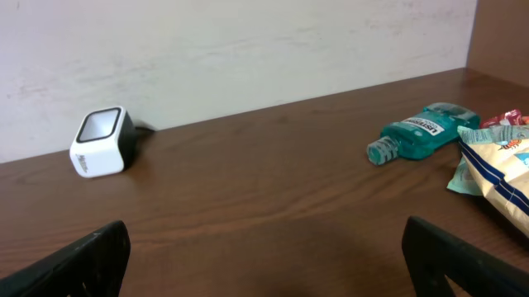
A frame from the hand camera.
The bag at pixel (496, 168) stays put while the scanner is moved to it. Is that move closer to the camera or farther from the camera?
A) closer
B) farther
A)
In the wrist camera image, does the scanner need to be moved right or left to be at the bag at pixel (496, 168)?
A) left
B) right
B)
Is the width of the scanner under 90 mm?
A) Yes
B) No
B)
